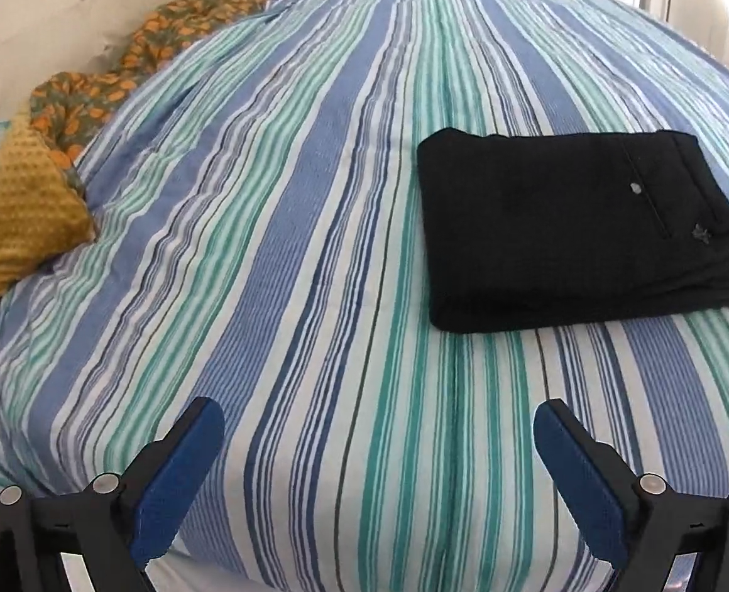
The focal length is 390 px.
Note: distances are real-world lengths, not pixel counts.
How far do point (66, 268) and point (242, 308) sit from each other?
33.1 cm

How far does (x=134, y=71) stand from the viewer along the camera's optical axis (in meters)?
0.73

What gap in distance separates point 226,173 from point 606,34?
36.58 inches

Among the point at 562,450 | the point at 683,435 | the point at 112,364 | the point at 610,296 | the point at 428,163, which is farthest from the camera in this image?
the point at 428,163

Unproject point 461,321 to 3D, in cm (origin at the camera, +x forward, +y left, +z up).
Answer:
(26.4, -6.7, -1.8)

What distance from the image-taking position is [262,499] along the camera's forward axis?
0.20 m

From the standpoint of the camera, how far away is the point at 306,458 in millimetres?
213

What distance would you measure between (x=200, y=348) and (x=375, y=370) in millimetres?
146

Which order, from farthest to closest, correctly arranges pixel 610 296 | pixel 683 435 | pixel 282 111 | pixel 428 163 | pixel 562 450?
pixel 282 111 > pixel 428 163 > pixel 610 296 > pixel 683 435 > pixel 562 450

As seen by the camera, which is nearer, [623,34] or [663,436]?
[663,436]

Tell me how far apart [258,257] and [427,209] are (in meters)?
0.16

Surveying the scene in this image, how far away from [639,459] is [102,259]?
565 mm

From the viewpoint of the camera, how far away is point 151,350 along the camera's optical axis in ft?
0.99

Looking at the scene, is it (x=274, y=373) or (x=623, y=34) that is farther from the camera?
(x=623, y=34)

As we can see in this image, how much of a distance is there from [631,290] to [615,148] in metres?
0.17

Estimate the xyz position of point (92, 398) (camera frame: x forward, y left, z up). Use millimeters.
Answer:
(272, 240, -91)

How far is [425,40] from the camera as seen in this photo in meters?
0.68

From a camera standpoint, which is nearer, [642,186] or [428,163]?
[642,186]

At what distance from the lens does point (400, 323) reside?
283mm

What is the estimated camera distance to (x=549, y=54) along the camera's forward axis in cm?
56.0

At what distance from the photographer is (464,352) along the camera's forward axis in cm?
25.9

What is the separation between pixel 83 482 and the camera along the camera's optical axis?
0.779ft

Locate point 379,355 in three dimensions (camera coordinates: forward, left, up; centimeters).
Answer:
(26.5, -1.1, -4.1)
